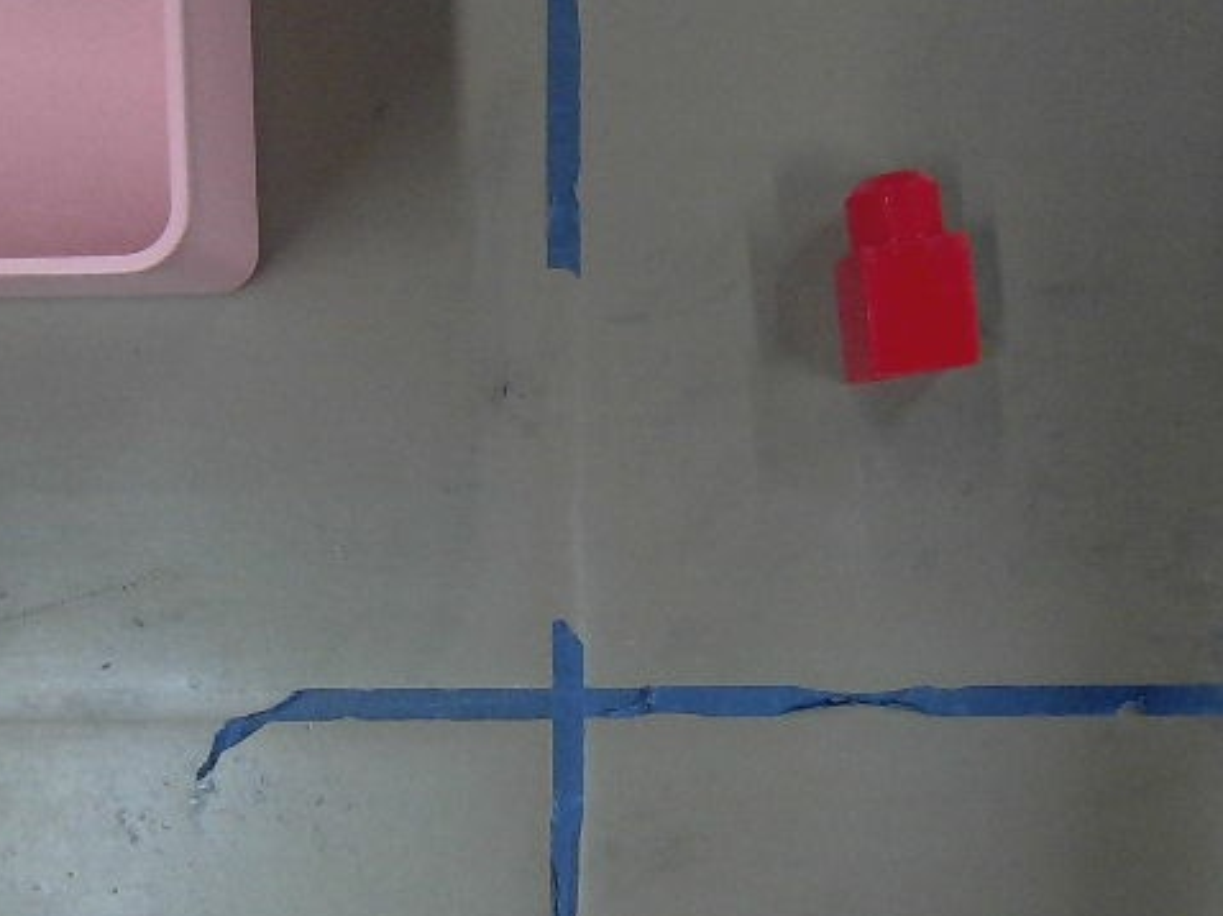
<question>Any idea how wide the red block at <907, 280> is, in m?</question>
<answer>0.039 m</answer>
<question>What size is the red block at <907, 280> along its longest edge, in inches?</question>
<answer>2.3 in</answer>
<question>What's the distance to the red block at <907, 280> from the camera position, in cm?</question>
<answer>32.9 cm</answer>
